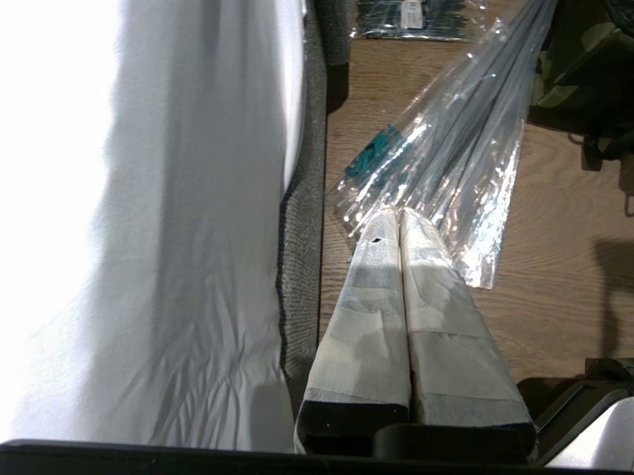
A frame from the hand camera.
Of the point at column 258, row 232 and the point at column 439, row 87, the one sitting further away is the point at column 439, row 87.
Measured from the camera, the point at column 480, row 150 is 0.656 m away.
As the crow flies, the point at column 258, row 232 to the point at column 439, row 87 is 0.546 m.
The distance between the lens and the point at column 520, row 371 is 0.633 m.
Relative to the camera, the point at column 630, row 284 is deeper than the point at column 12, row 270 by 0.493 m.
